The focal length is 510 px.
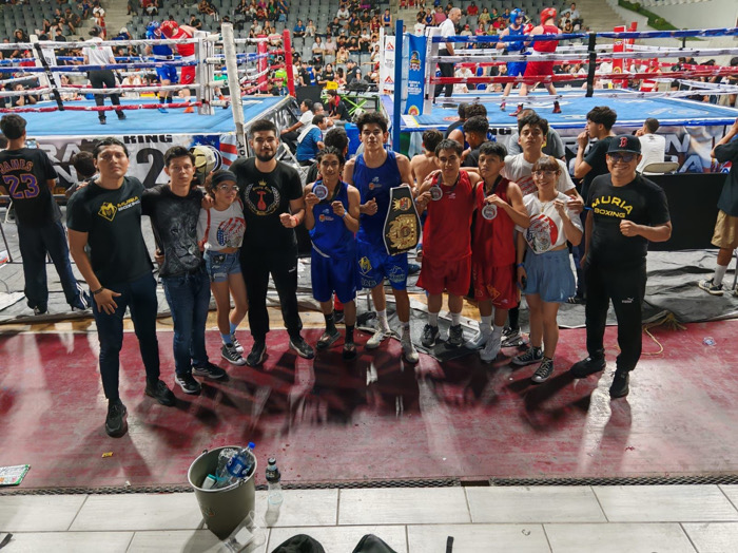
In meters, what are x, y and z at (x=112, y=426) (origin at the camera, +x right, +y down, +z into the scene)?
(-1.67, 0.98, 3.31)

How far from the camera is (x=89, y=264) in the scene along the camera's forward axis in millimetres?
3027

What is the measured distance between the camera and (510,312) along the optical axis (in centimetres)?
423

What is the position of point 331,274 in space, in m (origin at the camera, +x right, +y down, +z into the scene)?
(-0.29, -0.01, 3.93)

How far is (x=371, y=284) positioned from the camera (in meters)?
3.95

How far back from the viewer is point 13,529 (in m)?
2.69

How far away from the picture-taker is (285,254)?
3.77m

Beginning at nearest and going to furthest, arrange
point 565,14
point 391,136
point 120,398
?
point 120,398 → point 391,136 → point 565,14

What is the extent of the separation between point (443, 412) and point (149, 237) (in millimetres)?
4827

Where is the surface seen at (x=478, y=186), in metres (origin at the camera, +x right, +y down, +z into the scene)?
(0.79, -0.65, 3.67)

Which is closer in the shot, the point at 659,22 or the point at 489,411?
the point at 489,411

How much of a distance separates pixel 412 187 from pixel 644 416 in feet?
7.59

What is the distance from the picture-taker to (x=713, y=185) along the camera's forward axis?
16.8 feet

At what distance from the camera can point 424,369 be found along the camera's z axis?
3957mm

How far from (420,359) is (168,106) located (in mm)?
5351

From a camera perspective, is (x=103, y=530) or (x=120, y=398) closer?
(x=103, y=530)

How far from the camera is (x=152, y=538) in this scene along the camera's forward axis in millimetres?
2613

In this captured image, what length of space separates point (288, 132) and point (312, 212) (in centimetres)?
631

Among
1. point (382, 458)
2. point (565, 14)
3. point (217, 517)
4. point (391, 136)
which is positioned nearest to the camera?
point (217, 517)

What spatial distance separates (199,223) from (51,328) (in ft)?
7.51

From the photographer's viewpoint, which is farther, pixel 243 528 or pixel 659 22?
pixel 659 22

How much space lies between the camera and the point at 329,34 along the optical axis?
740 inches

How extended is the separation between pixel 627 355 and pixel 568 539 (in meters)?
1.45
